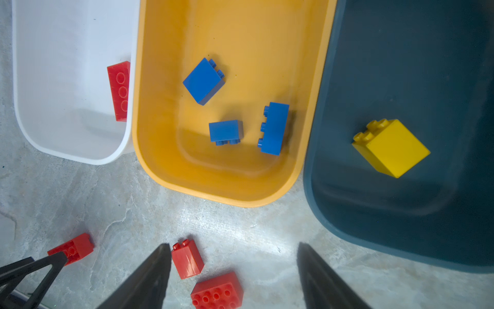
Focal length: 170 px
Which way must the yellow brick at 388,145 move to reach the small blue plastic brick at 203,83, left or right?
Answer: Left
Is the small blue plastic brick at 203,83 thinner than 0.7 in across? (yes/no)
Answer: No
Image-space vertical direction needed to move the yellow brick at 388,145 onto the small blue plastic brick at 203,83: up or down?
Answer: Up
